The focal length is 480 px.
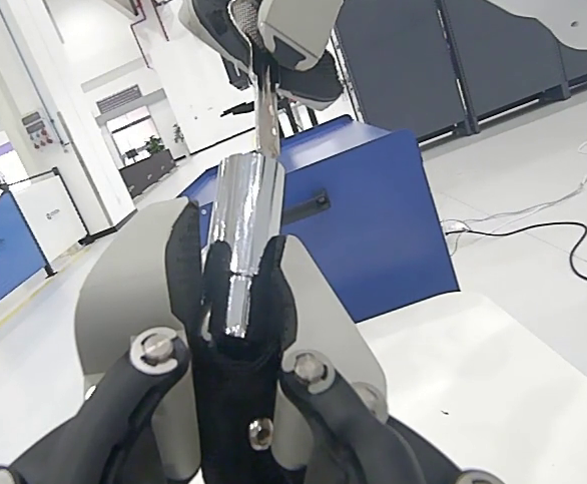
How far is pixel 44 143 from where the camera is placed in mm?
6080

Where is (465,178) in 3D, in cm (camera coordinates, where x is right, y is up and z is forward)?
(108.1, 39.8, 316.0)

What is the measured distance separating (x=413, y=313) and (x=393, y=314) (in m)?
0.028

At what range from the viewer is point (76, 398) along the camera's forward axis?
84.01 inches

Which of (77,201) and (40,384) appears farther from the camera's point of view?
(77,201)

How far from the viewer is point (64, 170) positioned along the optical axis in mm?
6234

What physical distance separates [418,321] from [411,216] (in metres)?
0.152

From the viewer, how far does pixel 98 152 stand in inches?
264.97

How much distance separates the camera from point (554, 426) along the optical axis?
388 millimetres

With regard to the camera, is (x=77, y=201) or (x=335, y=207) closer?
(x=335, y=207)

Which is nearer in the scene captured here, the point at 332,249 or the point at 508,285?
the point at 332,249

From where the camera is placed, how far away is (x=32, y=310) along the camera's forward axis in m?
3.982

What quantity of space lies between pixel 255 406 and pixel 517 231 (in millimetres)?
2314

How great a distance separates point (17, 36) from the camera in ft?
17.030

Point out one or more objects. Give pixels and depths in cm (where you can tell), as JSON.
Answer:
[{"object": "key", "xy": [267, 126]}, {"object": "lock", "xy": [246, 248], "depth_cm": 12.3}]

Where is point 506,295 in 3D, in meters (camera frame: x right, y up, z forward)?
(0.750, -0.188, 1.772)

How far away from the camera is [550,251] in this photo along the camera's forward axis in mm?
1936

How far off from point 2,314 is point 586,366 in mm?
4534
